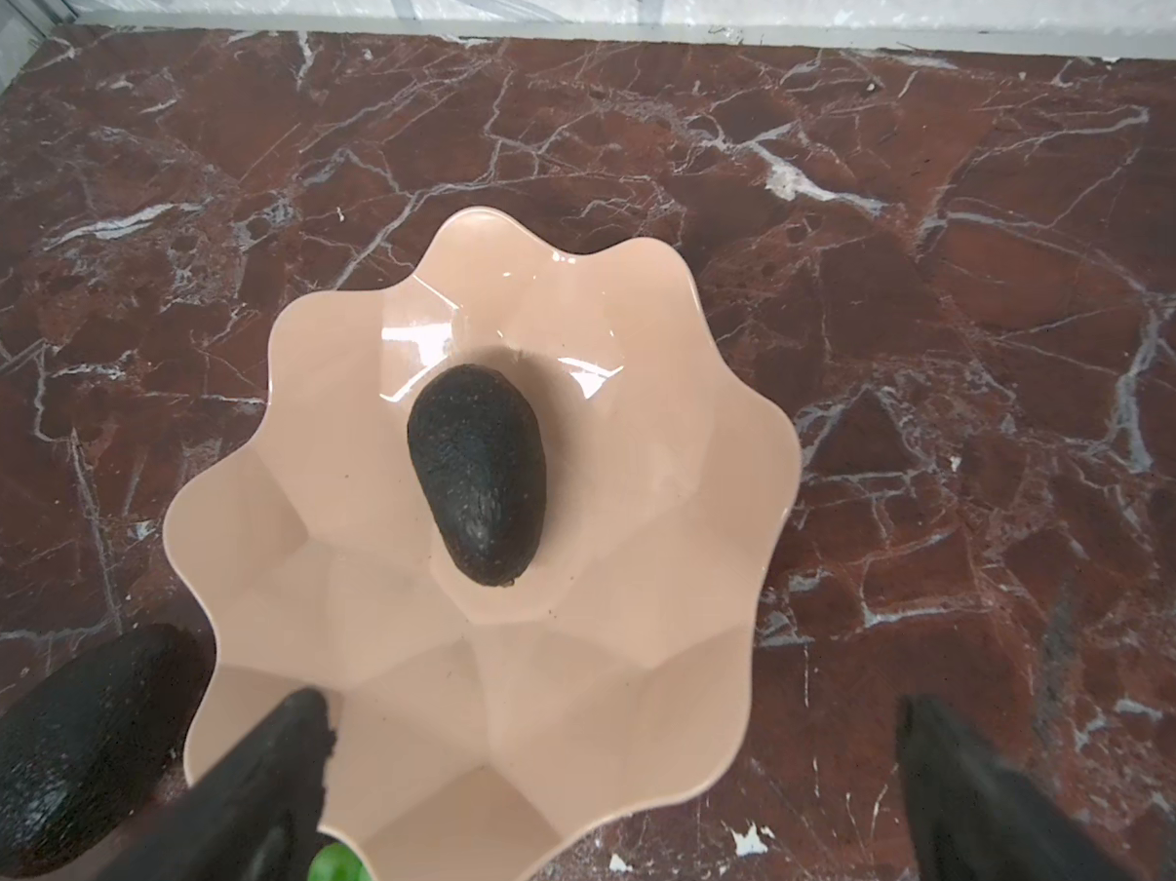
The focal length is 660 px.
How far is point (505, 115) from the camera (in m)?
0.441
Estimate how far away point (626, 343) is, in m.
0.308
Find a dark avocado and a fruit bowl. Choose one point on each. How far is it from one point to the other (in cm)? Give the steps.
Dark avocado: at (474, 437), depth ≈ 27.4 cm
Fruit bowl: at (539, 705), depth ≈ 26.2 cm
Offset in the image plane ≈ 10.2 cm
Depth offset = 27.4 - 26.2 = 1.2 cm
Distance = √(offset in the image plane² + depth offset²) = √(10.2² + 1.2²) = 10.3 cm
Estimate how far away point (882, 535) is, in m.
0.284
